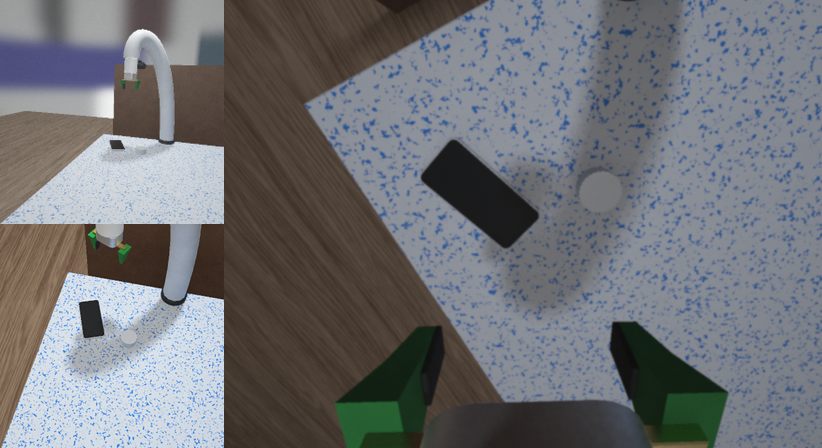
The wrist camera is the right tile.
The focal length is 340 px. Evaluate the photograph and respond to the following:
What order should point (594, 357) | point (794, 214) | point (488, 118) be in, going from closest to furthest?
point (488, 118) → point (794, 214) → point (594, 357)

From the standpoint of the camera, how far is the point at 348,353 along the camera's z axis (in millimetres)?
1518

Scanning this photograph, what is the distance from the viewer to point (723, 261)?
46.7 cm

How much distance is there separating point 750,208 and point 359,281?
4.535 ft

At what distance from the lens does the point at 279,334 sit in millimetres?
1475

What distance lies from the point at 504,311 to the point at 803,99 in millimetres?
455

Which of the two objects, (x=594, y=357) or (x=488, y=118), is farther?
(x=594, y=357)

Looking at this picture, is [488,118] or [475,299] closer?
[488,118]

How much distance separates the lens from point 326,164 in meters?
1.206

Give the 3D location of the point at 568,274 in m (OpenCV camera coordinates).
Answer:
(0.064, 0.071, 0.470)

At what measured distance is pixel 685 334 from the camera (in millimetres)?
512

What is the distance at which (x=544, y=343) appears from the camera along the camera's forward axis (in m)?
0.513

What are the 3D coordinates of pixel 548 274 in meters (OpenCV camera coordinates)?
(0.036, 0.071, 0.470)

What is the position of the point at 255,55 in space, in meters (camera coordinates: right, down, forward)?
(-0.864, -0.544, 1.076)

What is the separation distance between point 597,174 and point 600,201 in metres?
0.034

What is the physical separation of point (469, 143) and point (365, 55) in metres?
0.930

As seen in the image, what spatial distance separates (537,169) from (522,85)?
0.098 meters

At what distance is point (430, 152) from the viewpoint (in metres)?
0.405

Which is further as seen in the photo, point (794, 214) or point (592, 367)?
point (592, 367)

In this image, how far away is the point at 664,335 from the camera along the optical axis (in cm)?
51.2

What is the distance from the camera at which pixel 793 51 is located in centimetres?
37.3

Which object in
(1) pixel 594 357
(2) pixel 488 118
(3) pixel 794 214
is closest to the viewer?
(2) pixel 488 118

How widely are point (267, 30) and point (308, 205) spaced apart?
58.4 centimetres
